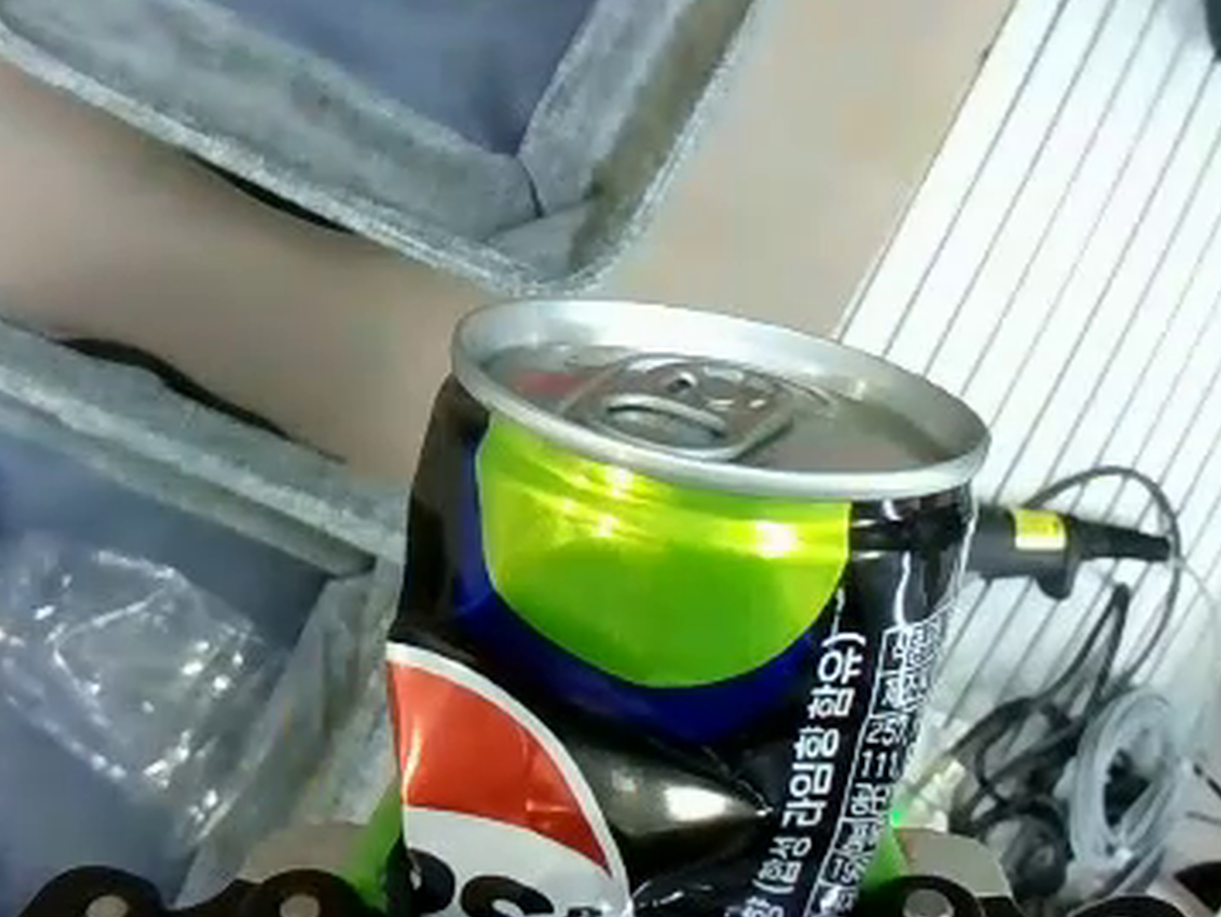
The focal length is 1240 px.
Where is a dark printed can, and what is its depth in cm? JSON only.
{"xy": [689, 549], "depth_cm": 10.9}
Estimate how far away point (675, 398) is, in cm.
12.4
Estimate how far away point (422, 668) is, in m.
0.120
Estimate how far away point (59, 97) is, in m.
0.398
